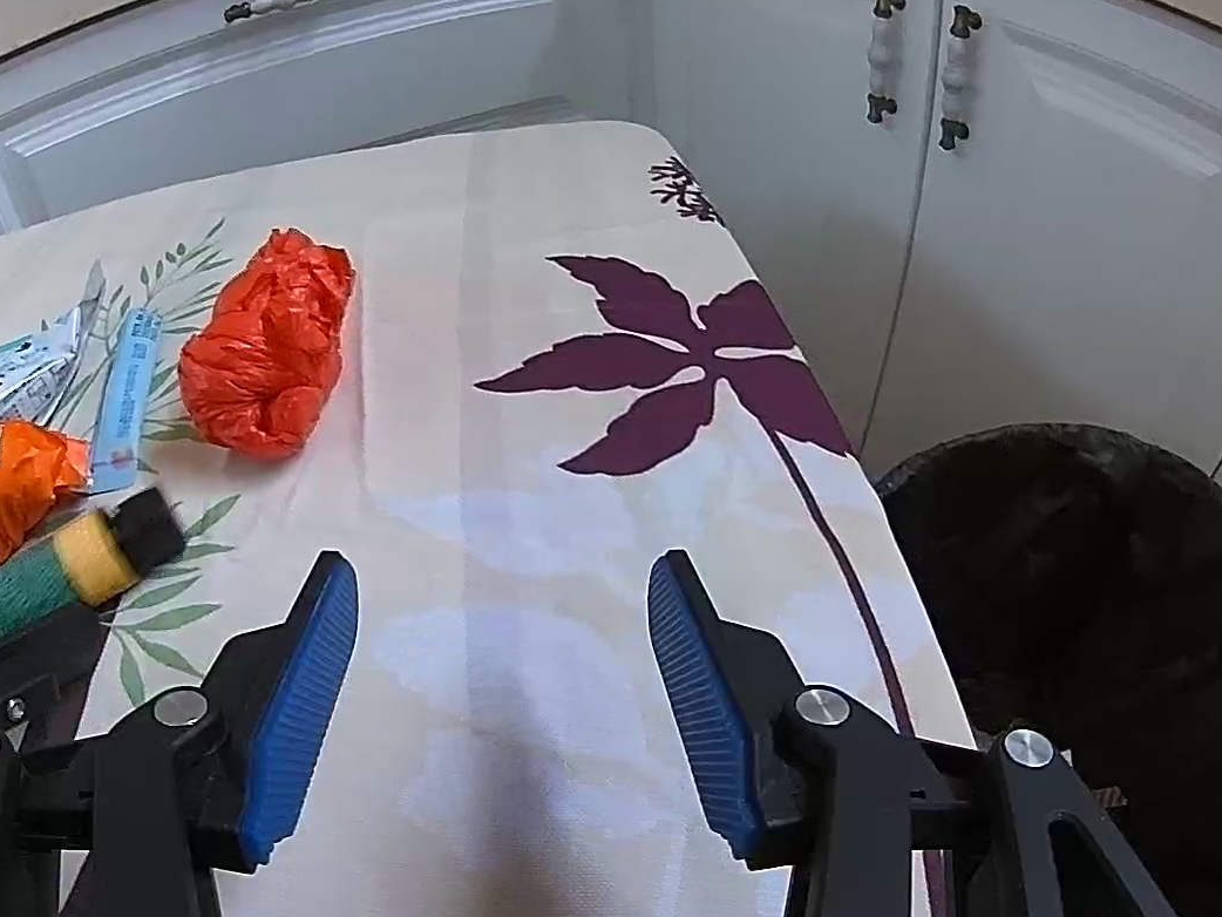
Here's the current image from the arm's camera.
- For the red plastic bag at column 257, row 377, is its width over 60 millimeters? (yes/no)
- No.
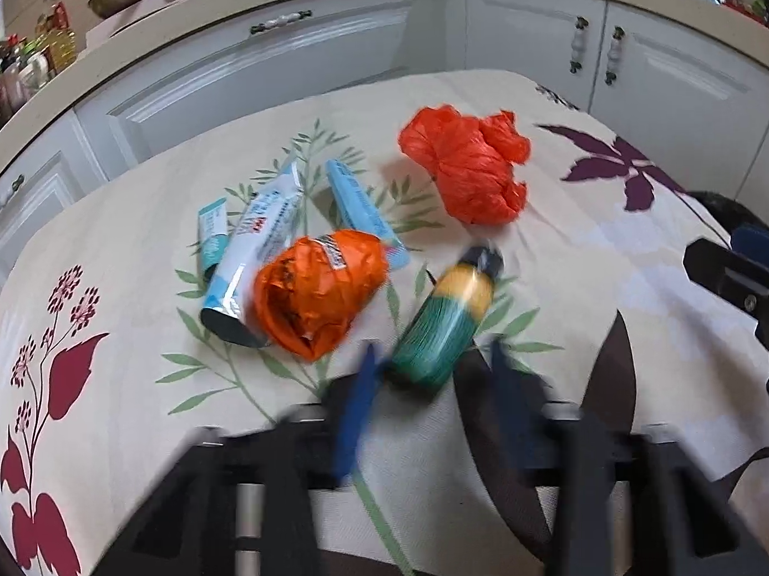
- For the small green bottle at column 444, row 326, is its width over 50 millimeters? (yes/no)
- No.
